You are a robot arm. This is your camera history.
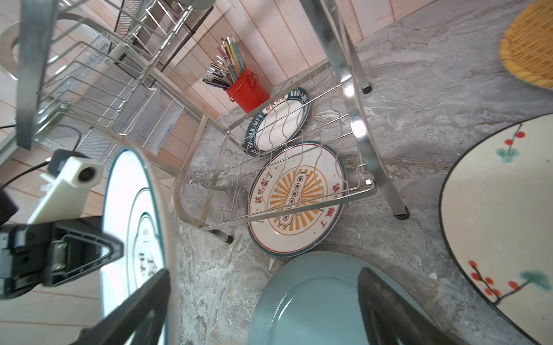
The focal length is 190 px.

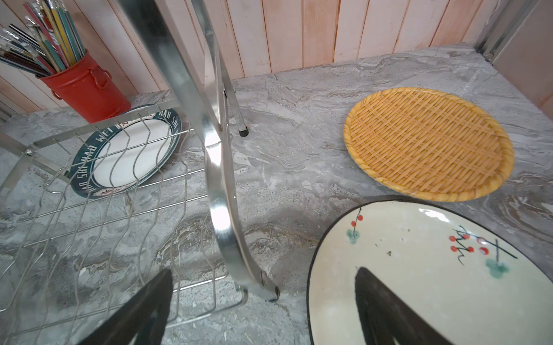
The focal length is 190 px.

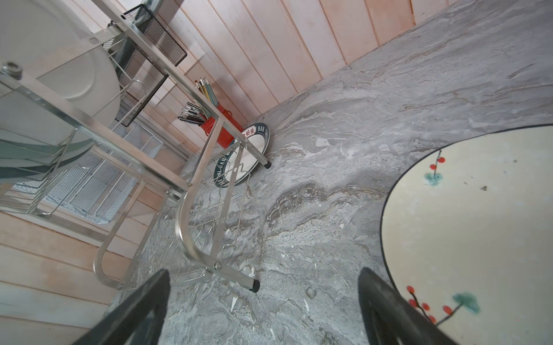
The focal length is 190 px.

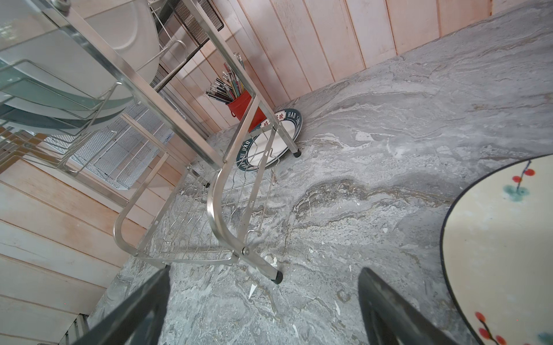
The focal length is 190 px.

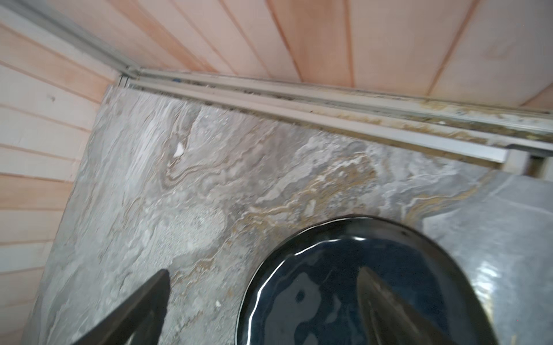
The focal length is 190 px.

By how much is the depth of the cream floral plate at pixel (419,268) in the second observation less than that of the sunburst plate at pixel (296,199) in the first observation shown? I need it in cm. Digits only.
15.3
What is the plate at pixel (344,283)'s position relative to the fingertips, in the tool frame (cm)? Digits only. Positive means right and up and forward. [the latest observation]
(6.3, -5.2, 3.2)
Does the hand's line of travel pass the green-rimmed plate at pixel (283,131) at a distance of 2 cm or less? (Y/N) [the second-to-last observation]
N
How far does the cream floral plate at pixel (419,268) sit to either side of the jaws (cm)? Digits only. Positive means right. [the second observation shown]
15.3
